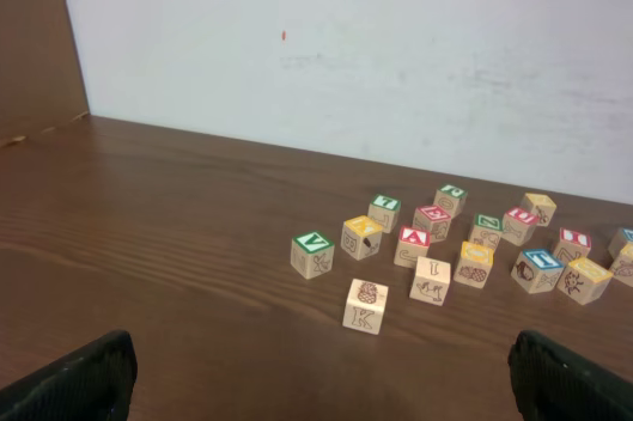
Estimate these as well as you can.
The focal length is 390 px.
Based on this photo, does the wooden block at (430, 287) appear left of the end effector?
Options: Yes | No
No
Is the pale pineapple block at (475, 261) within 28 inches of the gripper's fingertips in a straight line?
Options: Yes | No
Yes
